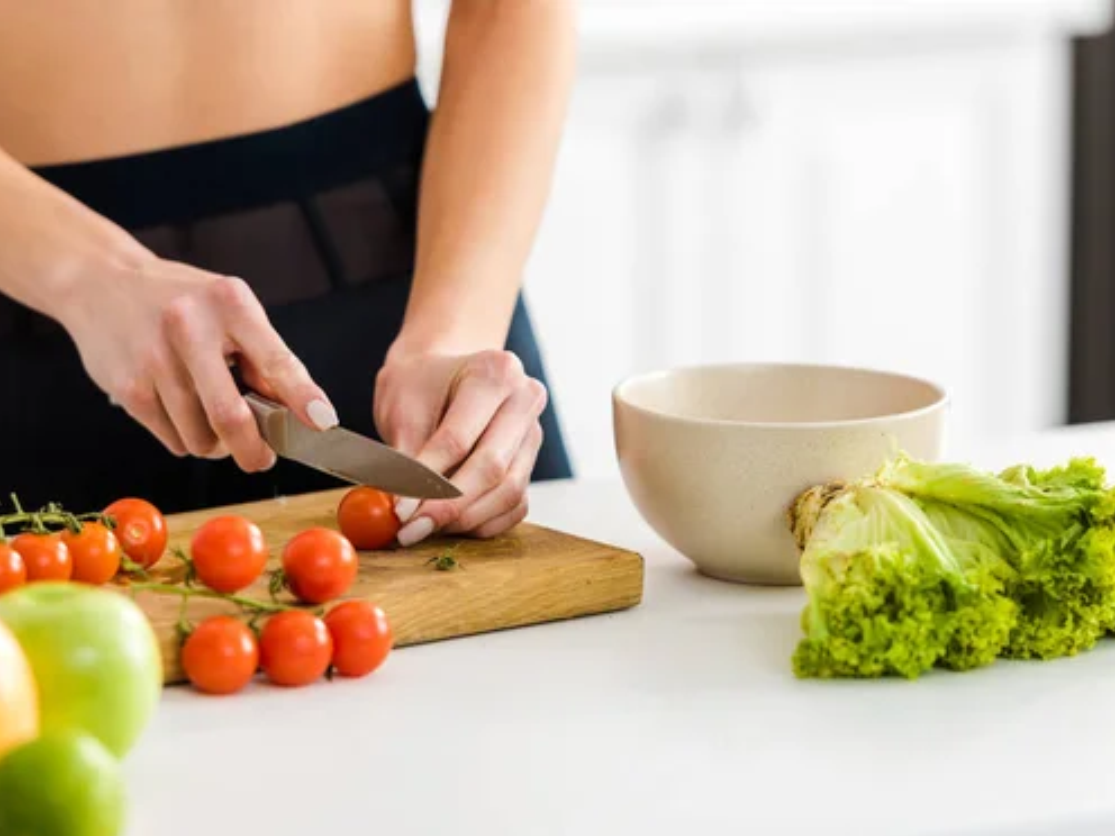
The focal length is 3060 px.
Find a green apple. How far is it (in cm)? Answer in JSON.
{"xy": [86, 659], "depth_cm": 116.9}
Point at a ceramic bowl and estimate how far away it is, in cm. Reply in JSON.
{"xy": [760, 450], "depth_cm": 141.8}
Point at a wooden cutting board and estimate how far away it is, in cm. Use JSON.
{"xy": [419, 585], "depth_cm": 138.7}
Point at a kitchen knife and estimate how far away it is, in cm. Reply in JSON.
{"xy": [347, 455], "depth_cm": 144.6}
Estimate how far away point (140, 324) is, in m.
1.520
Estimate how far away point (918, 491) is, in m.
1.340
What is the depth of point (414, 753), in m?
1.234
